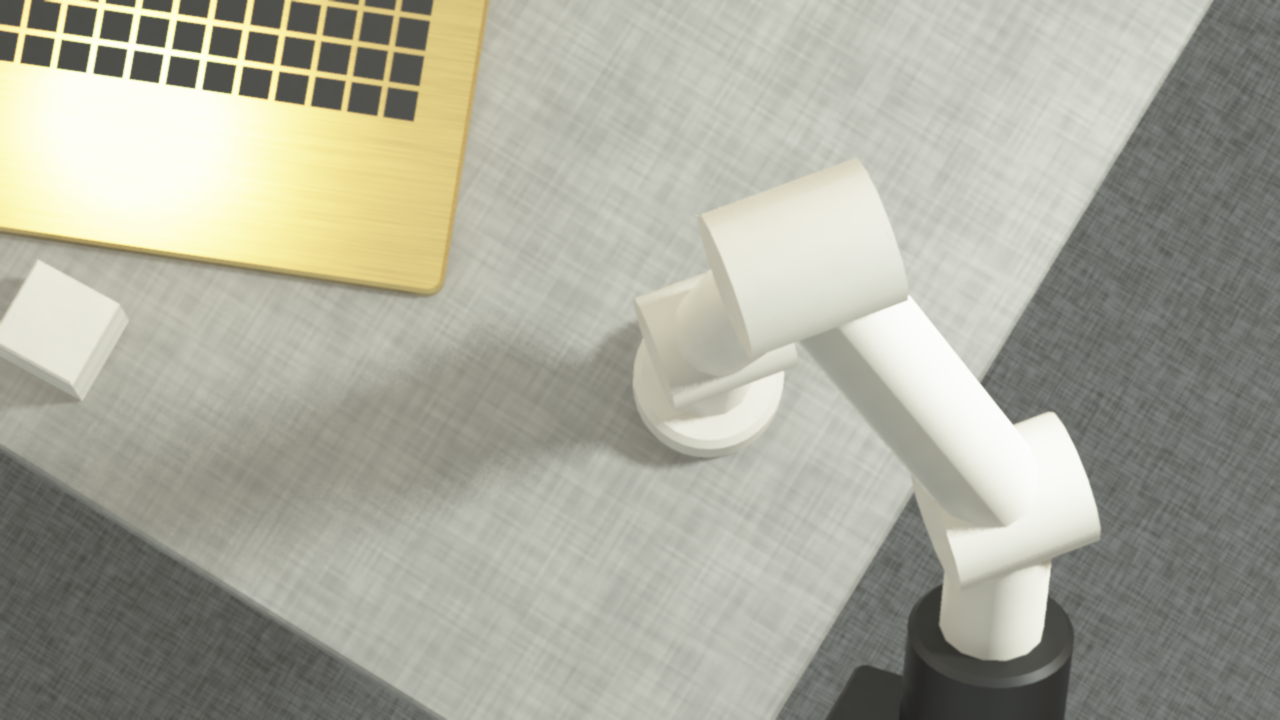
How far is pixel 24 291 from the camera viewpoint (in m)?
2.12

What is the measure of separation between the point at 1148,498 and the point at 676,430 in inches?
32.02

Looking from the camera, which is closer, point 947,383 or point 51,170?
point 947,383

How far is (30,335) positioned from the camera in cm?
211.2

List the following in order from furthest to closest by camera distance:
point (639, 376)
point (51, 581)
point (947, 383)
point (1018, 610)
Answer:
point (51, 581), point (639, 376), point (1018, 610), point (947, 383)

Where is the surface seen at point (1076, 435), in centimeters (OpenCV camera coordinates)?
(29.8, 5.1, 287.0)

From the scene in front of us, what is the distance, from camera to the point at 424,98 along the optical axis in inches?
85.57

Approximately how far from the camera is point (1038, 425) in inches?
69.16

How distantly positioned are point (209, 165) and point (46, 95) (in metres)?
0.09

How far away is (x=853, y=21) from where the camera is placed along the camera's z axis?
2.20 m

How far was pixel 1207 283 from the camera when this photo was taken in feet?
9.48

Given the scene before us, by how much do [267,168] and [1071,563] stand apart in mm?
874

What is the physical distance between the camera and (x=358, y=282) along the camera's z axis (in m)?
2.16

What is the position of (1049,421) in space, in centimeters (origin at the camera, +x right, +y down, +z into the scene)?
(17.1, 2.6, 175.7)

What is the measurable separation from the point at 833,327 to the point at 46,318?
2.143 feet

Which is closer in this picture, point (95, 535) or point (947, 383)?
point (947, 383)

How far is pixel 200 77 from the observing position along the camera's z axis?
2.17m

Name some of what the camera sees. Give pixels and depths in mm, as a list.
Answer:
- block (60,330): 2113 mm
